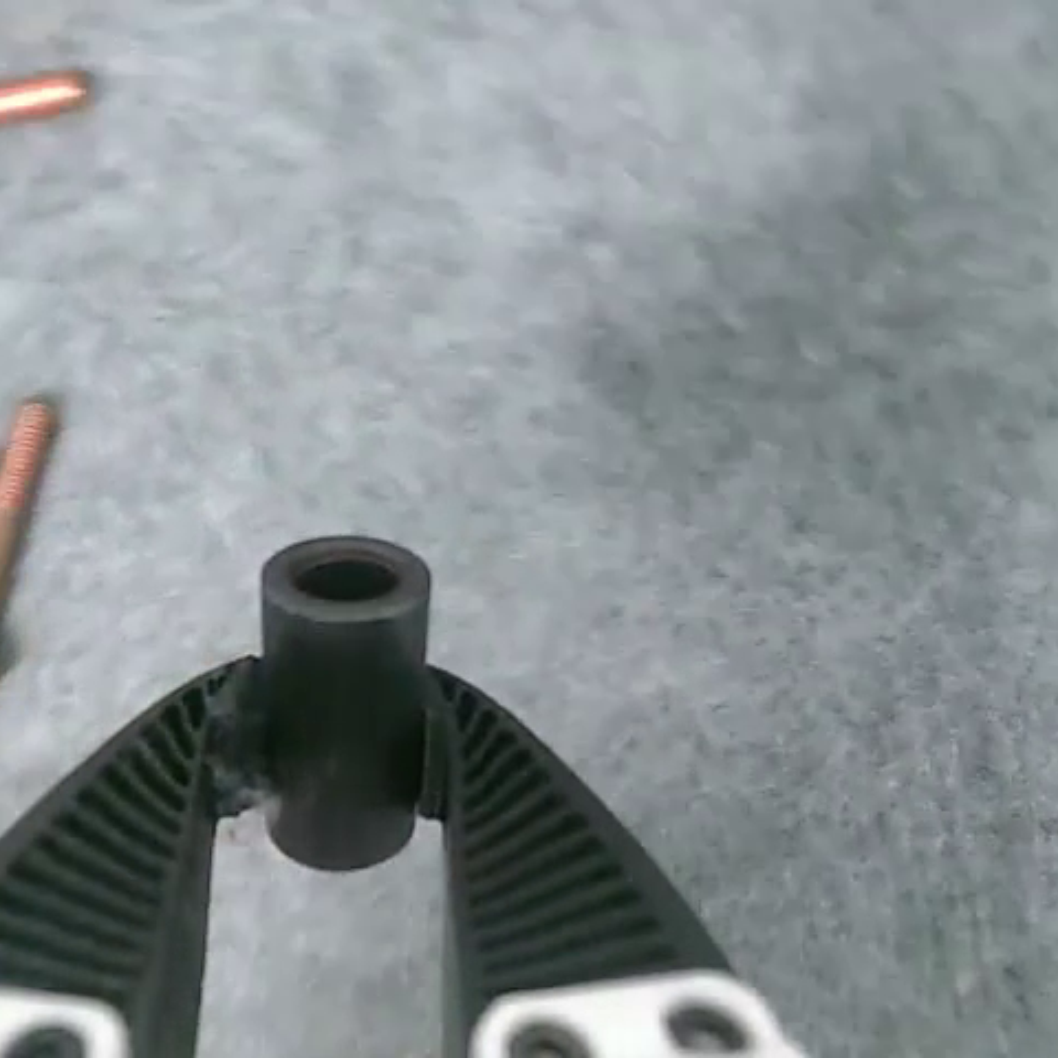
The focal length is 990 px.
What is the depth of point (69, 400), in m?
0.244
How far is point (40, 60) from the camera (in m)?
0.246
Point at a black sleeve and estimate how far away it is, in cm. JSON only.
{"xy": [344, 642], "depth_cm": 10.9}
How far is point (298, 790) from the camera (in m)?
0.118
